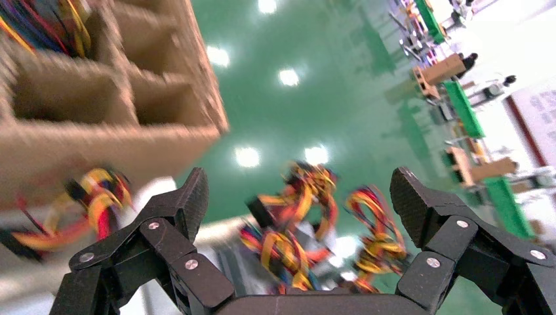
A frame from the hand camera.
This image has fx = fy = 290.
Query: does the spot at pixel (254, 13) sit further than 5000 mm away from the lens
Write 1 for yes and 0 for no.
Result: 0
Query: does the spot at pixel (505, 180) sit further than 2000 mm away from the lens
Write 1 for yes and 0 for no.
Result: 1
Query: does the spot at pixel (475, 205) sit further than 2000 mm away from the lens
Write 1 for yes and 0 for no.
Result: 1
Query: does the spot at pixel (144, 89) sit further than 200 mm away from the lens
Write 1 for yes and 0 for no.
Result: 1
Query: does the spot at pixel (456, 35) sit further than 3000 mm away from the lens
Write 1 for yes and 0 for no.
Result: 1
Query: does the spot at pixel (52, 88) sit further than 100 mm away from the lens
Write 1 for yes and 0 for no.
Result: 1
